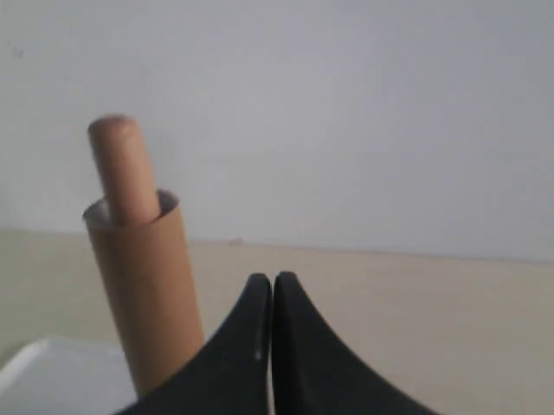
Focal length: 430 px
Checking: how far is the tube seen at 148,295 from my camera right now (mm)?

Around 229 mm

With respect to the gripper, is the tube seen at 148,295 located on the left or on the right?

Left

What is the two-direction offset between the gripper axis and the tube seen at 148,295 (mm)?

66 mm left; 61 mm down

